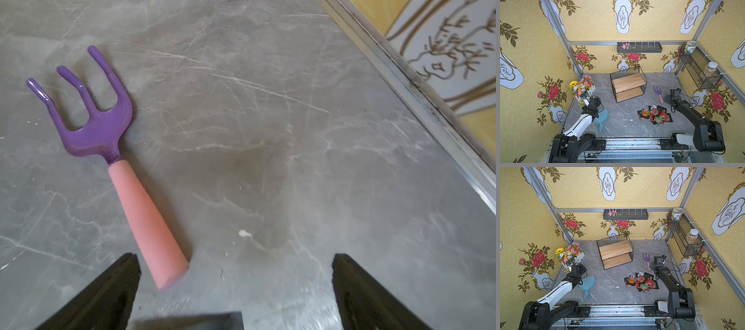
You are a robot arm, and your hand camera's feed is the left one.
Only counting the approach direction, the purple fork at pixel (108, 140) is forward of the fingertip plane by 11 centimeters.
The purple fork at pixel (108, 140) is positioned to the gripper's left.
